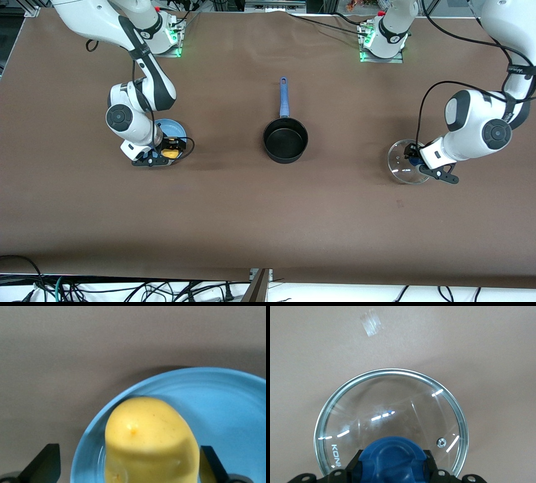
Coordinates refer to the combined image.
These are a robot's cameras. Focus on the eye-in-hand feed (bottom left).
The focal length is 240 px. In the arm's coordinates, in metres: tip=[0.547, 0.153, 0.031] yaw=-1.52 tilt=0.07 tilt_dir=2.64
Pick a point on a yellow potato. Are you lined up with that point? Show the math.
Yellow potato: pixel (150, 456)
Where the gripper would land: (132, 450)
Error right in the picture ≈ 0.013 m
Error up in the picture ≈ 0.004 m
Picture right, in the arm's axes = (cos(yaw), sin(yaw)) = (cos(-1.52), sin(-1.52)) = (0.051, -0.999)
Picture up, in the arm's axes = (-sin(yaw), cos(yaw)) = (0.999, 0.051)
Move = error right × picture right + error up × picture up = 0.013 × (0.051, -0.999) + 0.004 × (0.999, 0.051) = (0.005, -0.013) m
Goal = tip + move = (0.547, 0.153) + (0.005, -0.013) = (0.552, 0.140) m
Distance to move = √(0.005² + (-0.013)²) = 0.014 m
Lined up (within 0.02 m)? 0.014 < 0.02, so yes
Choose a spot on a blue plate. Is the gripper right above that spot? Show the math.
Blue plate: pixel (258, 425)
Where the gripper would land: (132, 450)
Error right in the picture ≈ 0.098 m
Error up in the picture ≈ 0.005 m
Picture right, in the arm's axes = (cos(yaw), sin(yaw)) = (cos(-1.52), sin(-1.52)) = (0.051, -0.999)
Picture up, in the arm's axes = (-sin(yaw), cos(yaw)) = (0.999, 0.051)
Move = error right × picture right + error up × picture up = 0.098 × (0.051, -0.999) + 0.005 × (0.999, 0.051) = (0.010, -0.098) m
Goal = tip + move = (0.547, 0.153) + (0.010, -0.098) = (0.557, 0.055) m
Distance to move = √(0.010² + (-0.098)²) = 0.099 m
Lined up (within 0.02 m)? 0.099 ≥ 0.02, so no
